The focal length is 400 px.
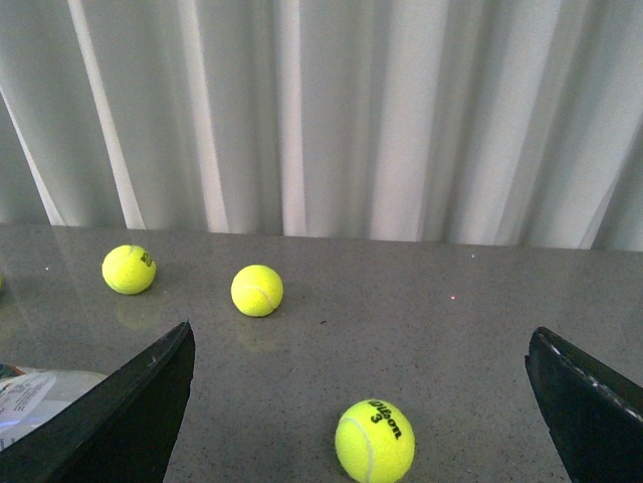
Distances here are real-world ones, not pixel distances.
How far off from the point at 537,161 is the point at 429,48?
25.9 cm

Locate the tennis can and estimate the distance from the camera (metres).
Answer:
(36, 396), 0.324 metres

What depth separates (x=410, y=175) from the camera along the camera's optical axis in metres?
0.670

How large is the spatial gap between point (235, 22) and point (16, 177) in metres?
0.509

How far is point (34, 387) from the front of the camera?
331 mm

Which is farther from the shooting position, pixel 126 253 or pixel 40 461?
pixel 126 253

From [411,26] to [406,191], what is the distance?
251 mm

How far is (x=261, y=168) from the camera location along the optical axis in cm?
71.0

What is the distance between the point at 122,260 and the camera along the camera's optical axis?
1.805 feet

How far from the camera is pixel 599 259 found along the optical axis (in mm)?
680

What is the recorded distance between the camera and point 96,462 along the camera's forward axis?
2.55 inches

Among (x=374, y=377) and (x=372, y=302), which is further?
(x=372, y=302)

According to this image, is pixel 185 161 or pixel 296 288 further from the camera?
pixel 185 161

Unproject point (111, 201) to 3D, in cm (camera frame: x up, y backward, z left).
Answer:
(8.5, -76.1, 40.3)

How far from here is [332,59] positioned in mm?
586

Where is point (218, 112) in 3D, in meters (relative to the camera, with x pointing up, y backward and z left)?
(0.211, -0.629, 0.163)

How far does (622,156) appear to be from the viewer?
0.620 m

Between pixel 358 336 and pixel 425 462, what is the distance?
0.173m
